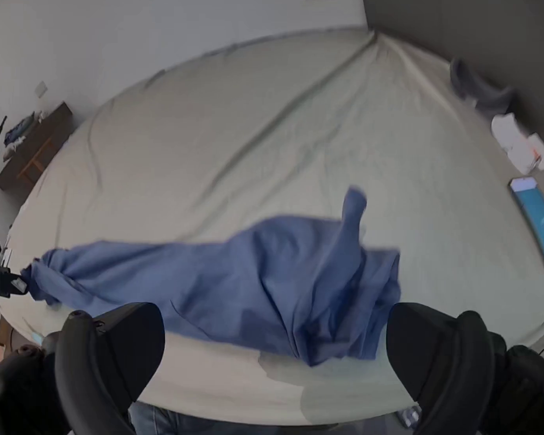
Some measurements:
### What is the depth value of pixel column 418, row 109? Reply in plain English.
The camera sees pixel column 418, row 109 at a depth of 34.6 cm.

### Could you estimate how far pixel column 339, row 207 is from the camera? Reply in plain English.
Pixel column 339, row 207 lies at roughly 27.4 cm from the camera.

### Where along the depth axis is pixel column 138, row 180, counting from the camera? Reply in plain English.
Measured from the camera, pixel column 138, row 180 is 42.7 cm away.

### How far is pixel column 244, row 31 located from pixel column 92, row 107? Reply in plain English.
As the crow flies, pixel column 244, row 31 to pixel column 92, row 107 is 129.8 cm.

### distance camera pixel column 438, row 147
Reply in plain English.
From the lens, pixel column 438, row 147 is about 28.5 cm away.

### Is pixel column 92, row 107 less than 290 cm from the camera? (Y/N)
Y.

